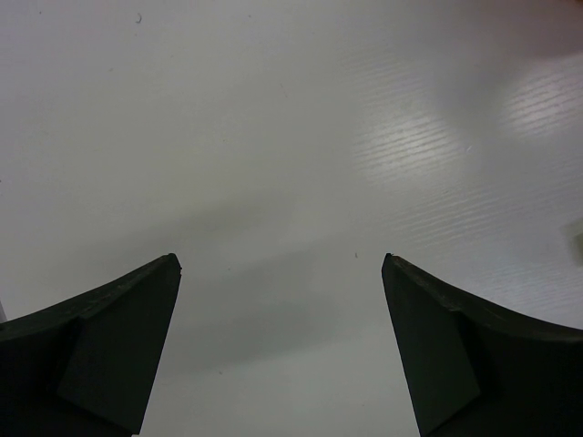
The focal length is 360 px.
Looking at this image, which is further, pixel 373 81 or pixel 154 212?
pixel 154 212

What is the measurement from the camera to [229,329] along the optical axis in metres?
0.287

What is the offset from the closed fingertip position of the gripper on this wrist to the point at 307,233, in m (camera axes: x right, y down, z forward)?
(0.016, -0.007, 0.125)

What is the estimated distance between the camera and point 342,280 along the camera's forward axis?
0.275 metres

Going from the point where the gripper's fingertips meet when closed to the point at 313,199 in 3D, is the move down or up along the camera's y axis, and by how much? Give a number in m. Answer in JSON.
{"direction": "up", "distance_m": 0.033}

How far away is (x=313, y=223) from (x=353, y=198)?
3.6 centimetres

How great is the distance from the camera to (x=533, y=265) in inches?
10.28

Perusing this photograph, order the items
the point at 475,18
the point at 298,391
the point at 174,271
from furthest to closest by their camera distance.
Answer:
1. the point at 298,391
2. the point at 475,18
3. the point at 174,271

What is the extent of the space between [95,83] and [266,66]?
0.136m

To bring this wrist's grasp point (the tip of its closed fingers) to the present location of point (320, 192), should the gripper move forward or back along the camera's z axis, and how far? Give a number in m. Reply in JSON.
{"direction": "forward", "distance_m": 0.121}

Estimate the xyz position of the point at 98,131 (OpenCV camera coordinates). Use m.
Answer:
(-0.155, -0.069, 0.281)

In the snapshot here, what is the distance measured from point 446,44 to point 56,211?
0.329 meters

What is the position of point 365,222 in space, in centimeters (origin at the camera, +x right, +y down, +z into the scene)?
(5.3, 0.3, 26.9)

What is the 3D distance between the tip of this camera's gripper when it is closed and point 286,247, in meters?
0.127

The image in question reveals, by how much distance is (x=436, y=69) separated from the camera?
0.254 m

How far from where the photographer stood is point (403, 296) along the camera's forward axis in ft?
0.398

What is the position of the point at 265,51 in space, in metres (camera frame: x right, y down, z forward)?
(-0.022, -0.124, 0.264)

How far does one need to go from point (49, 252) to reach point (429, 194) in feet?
1.014

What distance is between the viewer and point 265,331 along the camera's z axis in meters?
0.285

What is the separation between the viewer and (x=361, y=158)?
0.265 meters

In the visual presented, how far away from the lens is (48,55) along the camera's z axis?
279 millimetres

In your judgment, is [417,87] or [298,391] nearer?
[417,87]

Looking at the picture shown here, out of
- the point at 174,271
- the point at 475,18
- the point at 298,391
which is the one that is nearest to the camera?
the point at 174,271

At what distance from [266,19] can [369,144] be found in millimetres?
119

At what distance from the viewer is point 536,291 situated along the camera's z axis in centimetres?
26.3

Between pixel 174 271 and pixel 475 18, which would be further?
pixel 475 18
